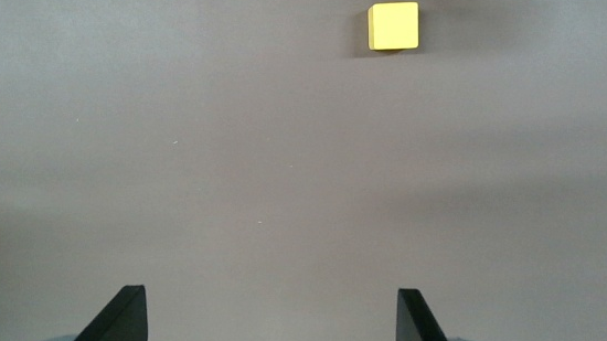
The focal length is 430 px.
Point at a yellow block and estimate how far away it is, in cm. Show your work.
Location: (393, 21)
Endpoints: (369, 26), (418, 26)
Size in pixels = 418 - 369 = 49 px
Actual size ~ 5.4 cm
Distance from the camera = focal length * actual size / size in pixels = 430 * 5.4 / 49 = 47.4 cm
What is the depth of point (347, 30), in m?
0.524
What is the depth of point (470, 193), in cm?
55.9
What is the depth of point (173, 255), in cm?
59.0
